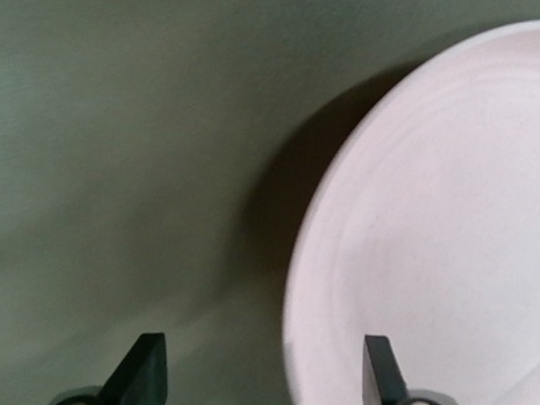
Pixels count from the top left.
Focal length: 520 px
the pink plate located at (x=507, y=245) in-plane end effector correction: right 0.102 m and up 0.030 m
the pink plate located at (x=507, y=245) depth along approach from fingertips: 0.062 m
